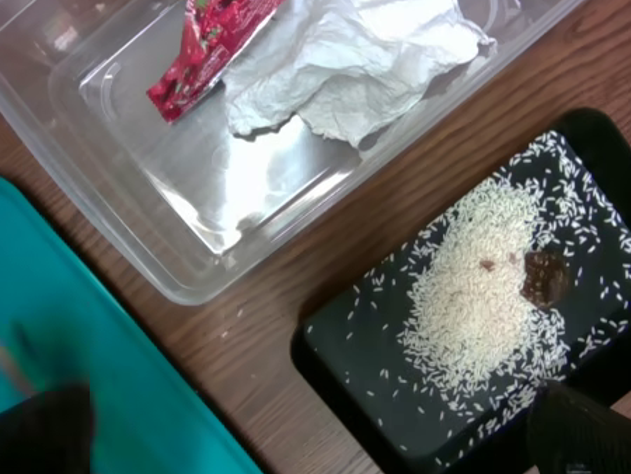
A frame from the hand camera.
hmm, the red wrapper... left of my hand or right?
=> left
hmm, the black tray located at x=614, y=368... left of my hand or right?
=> right
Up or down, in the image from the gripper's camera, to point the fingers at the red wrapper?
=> up
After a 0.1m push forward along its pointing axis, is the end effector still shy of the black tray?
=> yes
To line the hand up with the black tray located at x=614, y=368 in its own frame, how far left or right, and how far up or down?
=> right by 0.232m; down by 0.163m
